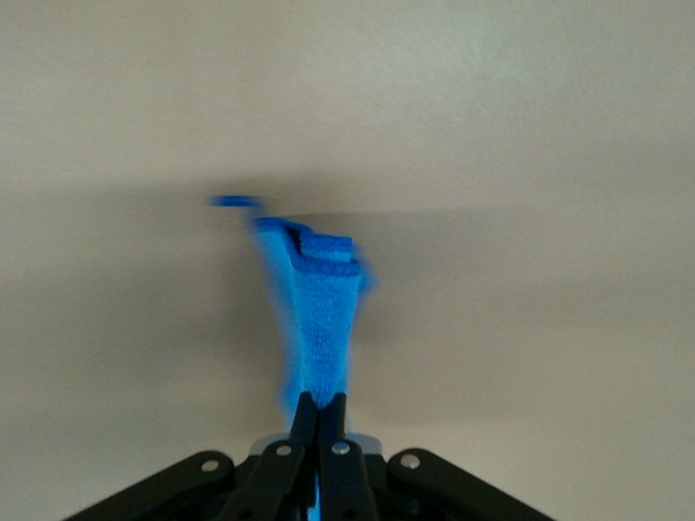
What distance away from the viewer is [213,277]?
0.885 feet

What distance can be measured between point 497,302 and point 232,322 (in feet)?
0.577

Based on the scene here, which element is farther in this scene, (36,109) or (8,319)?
(8,319)

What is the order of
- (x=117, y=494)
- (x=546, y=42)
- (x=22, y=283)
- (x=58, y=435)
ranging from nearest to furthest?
(x=117, y=494) < (x=546, y=42) < (x=22, y=283) < (x=58, y=435)

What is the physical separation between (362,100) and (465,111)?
0.061m

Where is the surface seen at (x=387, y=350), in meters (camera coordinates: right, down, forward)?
(0.025, 0.060, 0.285)

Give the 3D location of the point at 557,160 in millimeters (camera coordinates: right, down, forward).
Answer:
(126, -62, 254)

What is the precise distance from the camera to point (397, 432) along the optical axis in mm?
304

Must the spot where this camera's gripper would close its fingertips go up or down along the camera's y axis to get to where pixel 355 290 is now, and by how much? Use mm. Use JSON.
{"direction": "up", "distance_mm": 50}

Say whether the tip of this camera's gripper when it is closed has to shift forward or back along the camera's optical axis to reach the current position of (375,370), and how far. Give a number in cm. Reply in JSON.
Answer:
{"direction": "forward", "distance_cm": 12.6}

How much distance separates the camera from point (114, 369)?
0.287m

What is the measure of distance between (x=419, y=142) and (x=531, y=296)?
12.5cm

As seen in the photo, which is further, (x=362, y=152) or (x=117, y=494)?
(x=362, y=152)

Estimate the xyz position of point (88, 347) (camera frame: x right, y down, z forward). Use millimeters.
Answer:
(-177, 58, 282)

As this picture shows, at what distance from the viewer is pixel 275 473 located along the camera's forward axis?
0.105 metres

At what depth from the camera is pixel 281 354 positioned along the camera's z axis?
286 mm

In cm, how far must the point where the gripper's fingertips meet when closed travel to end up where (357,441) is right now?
5.1

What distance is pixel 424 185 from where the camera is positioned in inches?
10.10

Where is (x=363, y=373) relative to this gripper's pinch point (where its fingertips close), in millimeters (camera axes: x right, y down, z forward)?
(20, 17, 126)

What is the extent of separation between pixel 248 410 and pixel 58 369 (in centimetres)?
13.3

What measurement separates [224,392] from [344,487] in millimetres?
221

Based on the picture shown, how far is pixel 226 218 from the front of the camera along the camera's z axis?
0.260m

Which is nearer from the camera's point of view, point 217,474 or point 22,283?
point 217,474

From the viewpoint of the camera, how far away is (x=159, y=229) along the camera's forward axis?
0.857 ft

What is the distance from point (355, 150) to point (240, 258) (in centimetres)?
9.9

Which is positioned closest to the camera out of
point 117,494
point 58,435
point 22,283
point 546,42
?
point 117,494

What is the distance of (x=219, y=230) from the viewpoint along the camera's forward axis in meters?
0.262
